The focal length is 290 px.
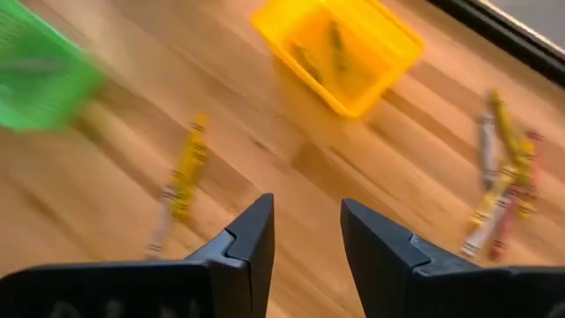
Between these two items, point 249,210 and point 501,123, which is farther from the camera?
point 501,123

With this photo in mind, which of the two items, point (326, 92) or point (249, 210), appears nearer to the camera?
point (249, 210)

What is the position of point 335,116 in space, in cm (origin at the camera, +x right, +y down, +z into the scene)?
(5.8, -5.2, 34.7)

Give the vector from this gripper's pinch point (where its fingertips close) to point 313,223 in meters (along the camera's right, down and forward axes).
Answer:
(0.020, 0.056, 0.221)

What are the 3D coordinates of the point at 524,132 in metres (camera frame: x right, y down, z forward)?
(0.280, -0.032, 0.335)

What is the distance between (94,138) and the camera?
1.162 ft

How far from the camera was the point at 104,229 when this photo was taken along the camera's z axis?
0.338 meters

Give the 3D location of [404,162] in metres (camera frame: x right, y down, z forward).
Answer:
(0.138, 0.004, 0.336)

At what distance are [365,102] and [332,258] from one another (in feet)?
0.576

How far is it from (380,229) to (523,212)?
0.342 m

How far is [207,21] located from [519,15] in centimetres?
39.5

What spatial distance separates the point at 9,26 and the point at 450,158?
1.859ft

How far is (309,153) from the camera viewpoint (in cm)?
34.2

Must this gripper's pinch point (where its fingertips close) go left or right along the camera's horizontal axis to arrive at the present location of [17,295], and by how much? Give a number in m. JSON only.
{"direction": "left", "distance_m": 0.044}

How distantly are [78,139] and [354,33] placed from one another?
1.211 feet

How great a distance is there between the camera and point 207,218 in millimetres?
335

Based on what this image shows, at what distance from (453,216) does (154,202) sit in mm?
349

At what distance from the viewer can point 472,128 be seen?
33.8cm

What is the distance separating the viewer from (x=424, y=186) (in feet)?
1.086

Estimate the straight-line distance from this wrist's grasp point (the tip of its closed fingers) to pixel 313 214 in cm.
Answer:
22.8

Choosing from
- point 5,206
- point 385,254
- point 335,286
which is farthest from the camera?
point 5,206

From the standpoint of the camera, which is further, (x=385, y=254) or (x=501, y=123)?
(x=501, y=123)

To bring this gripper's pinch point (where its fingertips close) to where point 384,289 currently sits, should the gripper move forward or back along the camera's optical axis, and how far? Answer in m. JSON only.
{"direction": "back", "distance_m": 0.038}

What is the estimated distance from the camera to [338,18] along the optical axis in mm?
356

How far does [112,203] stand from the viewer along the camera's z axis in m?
0.342

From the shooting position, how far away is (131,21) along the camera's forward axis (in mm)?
375

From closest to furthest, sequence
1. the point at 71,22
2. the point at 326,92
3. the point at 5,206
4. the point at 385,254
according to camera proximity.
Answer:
the point at 385,254
the point at 326,92
the point at 5,206
the point at 71,22
